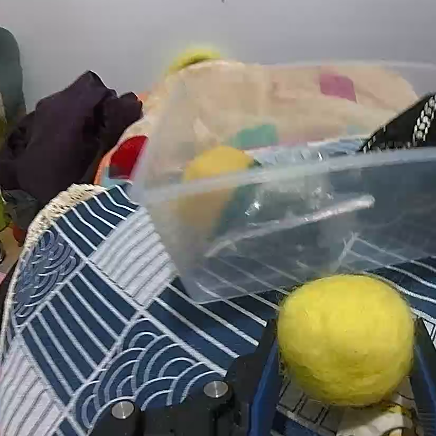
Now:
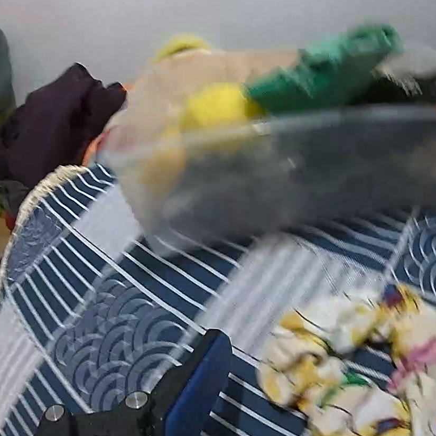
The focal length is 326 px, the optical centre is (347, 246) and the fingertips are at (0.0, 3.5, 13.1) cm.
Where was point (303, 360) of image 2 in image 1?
[390, 435]
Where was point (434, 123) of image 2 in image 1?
out of view
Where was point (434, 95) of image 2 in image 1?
out of view
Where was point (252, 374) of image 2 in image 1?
out of view
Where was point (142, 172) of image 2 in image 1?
[182, 211]
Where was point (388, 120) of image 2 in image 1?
out of view
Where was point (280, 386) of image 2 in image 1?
out of view
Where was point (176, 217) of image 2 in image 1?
[219, 260]
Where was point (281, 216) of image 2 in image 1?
[338, 260]
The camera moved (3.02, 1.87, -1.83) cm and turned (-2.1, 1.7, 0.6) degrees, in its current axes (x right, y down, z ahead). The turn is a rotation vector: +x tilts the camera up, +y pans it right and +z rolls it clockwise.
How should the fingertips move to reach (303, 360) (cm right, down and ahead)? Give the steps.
In image 1: (390, 435)
Lens distortion: too large to triangulate
Depth by eye ≈ 12.4 cm
Right of the camera ≈ -1.8 cm
Down from the camera ≈ 4.6 cm
From the fingertips = (right, down, depth) - fingertips = (-1.8, 4.6, 12.4) - (0.0, 3.5, 13.1) = (-1.8, 1.1, -0.7) cm
Between the fingers? yes
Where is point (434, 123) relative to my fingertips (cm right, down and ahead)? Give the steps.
In image 1: out of view, so can't triangulate
Depth by eye ≈ 16.1 cm
Right of the camera ≈ 4.6 cm
Down from the camera ≈ -6.6 cm
From the fingertips = (right, down, depth) - fingertips = (4.6, -6.6, 16.1) - (0.0, 3.5, 13.1) = (4.6, -10.1, 3.0) cm
Between the fingers? no
